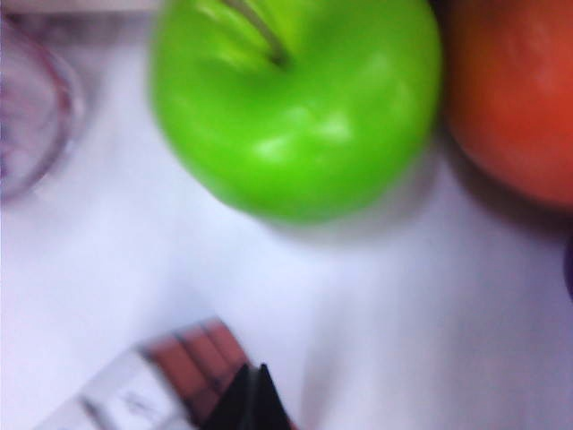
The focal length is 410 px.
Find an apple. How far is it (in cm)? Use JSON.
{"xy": [295, 105], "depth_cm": 9.3}
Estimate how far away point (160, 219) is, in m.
0.168
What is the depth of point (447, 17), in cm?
10.7
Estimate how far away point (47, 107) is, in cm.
15.7
